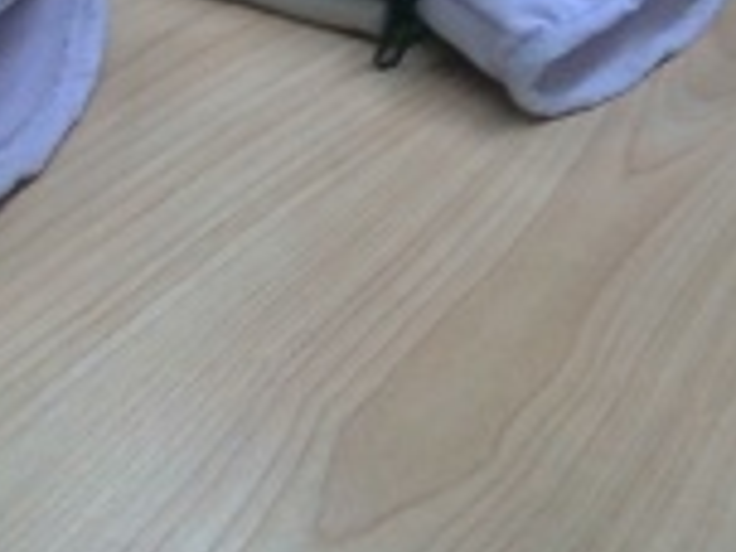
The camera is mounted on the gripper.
point (x=7, y=544) z-depth (mm):
152
depth order point (x=433, y=472) vs point (x=457, y=60) - farther:
point (x=457, y=60)
d(point (x=544, y=118), point (x=457, y=60)) (mm):
33
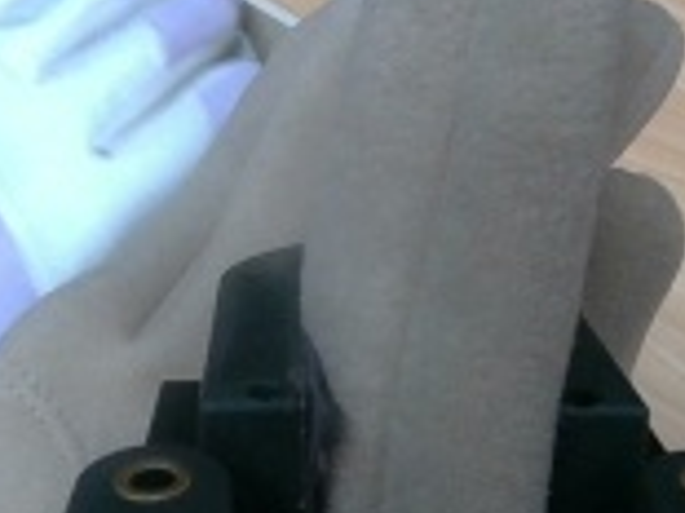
point (x=302, y=342) z-depth (mm):
87
depth order point (x=187, y=497) vs point (x=37, y=50) - farther:
point (x=37, y=50)
d(point (x=302, y=342), point (x=585, y=72)) (mm):
33
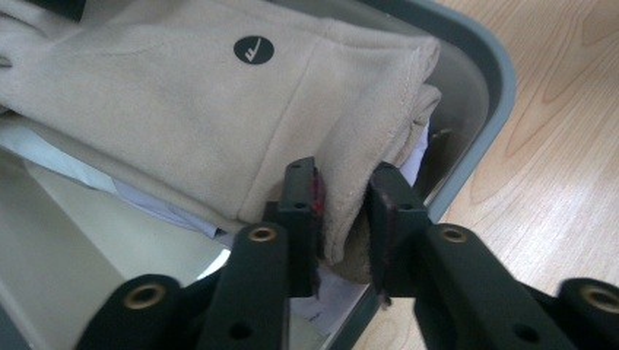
point (x=285, y=250) z-depth (mm):
67
depth order point (x=396, y=47) vs point (x=535, y=111) - farther:
point (x=535, y=111)
d(point (x=435, y=247), point (x=533, y=162)) (mm):
161
